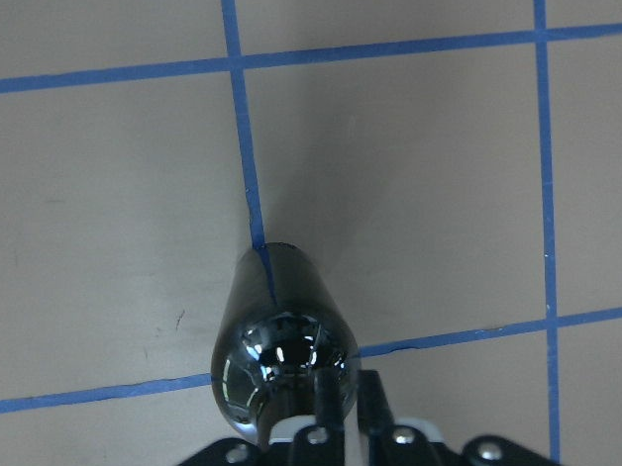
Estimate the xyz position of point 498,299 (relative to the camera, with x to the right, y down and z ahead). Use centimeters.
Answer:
(16.0, 5.6, 38.9)

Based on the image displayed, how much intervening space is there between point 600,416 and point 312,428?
1.367ft

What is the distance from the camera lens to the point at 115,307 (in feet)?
1.166

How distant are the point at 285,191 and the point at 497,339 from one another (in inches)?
8.76

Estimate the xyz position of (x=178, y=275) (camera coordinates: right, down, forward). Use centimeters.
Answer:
(-10.3, 3.3, 35.7)

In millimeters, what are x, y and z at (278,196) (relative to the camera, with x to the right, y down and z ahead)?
(-25, -29, 357)

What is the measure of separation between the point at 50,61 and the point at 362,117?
0.755ft

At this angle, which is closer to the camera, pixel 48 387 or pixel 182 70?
pixel 182 70

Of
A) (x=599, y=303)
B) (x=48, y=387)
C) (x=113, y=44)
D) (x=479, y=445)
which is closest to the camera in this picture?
(x=479, y=445)

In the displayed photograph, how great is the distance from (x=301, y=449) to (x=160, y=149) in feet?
0.925

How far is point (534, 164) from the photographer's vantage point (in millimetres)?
375

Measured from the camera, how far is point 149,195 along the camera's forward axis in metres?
0.346

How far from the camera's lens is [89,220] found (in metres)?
0.344

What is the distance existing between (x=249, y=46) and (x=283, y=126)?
62 millimetres

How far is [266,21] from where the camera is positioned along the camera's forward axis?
0.337 meters

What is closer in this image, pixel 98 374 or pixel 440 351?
pixel 98 374

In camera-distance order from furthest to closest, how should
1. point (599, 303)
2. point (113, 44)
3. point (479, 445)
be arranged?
1. point (599, 303)
2. point (113, 44)
3. point (479, 445)

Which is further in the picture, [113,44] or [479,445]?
[113,44]

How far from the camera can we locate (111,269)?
0.351m

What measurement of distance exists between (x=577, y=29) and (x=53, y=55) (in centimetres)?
39.9

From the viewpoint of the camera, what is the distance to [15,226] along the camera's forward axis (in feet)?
1.113

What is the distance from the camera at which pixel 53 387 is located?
0.359m

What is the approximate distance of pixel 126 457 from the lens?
14.70 inches
